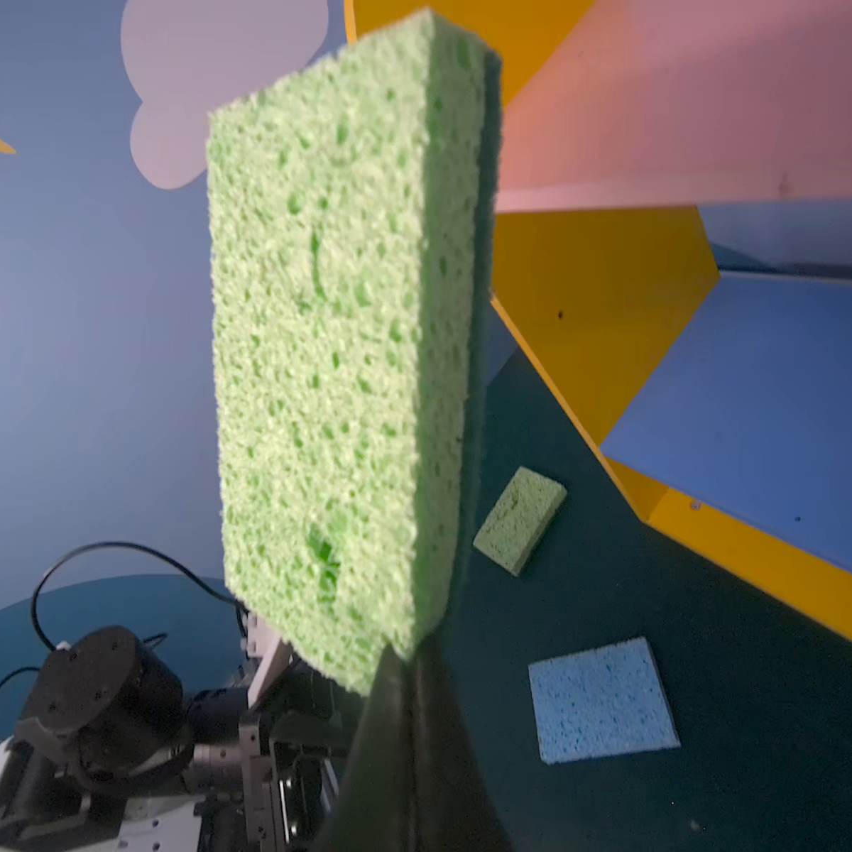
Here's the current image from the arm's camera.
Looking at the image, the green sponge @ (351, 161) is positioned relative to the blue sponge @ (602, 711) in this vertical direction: up.
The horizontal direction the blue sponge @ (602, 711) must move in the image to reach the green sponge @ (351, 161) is left.
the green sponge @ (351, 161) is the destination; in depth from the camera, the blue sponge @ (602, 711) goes closer
